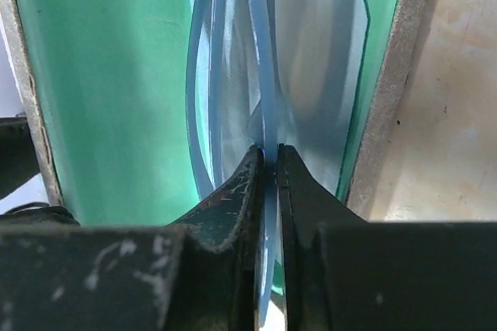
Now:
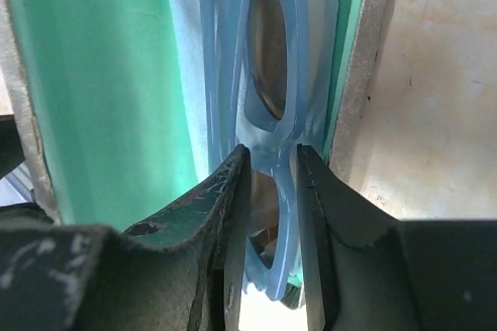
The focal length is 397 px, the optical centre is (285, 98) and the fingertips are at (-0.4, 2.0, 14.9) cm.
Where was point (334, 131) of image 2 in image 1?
[357, 158]
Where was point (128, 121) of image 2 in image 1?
[145, 129]
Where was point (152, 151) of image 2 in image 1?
[169, 159]
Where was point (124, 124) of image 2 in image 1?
[141, 132]
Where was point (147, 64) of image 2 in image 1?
[167, 72]
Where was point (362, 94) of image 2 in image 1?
[389, 120]
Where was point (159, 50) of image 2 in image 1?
[179, 59]
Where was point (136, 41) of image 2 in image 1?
[156, 49]
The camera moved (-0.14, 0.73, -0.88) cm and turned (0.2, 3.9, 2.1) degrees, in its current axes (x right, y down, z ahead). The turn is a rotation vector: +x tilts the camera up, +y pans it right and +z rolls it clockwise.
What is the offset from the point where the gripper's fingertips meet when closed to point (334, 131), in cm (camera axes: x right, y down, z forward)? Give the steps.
Match in image 1: (357, 158)
Lens distortion: small
With the camera's turn undone = (357, 158) rotated by (-0.2, -3.9, -2.1) degrees = (332, 157)
Parallax in y = 157 - 131 = 26 px
Pixels from centre = 157 - 98 = 59 px
Depth = (focal length * move down - pixels from centre * move ahead) / parallax = (397 * 0.73 - 59 * (-0.88)) / 26 = (289.81 - (-51.92)) / 26 = 341.73 / 26 = 13.1 cm
Right of the camera = (x - centre x) * depth / focal length = (334 - 285) * 13.1 / 397 = 1.6 cm
Down from the camera = (y - centre y) * depth / focal length = (131 - 98) * 13.1 / 397 = 1.1 cm
From the fingertips = (right, down, depth) - fingertips = (1.6, 1.1, 13.1) - (-0.4, 2.0, 14.9) = (2.0, -0.9, -1.8) cm
Would the fingertips close on that exact spot? no
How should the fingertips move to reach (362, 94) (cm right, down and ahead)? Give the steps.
Match in image 1: (389, 120)
Lens distortion: small
With the camera's turn undone = (389, 120) rotated by (-0.2, -3.9, -2.1) degrees = (361, 118)
Parallax in y = 118 - 94 = 24 px
Pixels from centre = 118 - 98 = 20 px
Depth = (focal length * move down - pixels from centre * move ahead) / parallax = (397 * 0.73 - 20 * (-0.88)) / 24 = (289.81 - (-17.6)) / 24 = 307.41 / 24 = 12.8 cm
Right of the camera = (x - centre x) * depth / focal length = (362 - 285) * 12.8 / 397 = 2.5 cm
Down from the camera = (y - centre y) * depth / focal length = (94 - 98) * 12.8 / 397 = -0.1 cm
From the fingertips = (right, down, depth) - fingertips = (2.5, -0.1, 12.8) - (-0.4, 2.0, 14.9) = (2.9, -2.1, -2.1) cm
Would the fingertips close on that exact spot? no
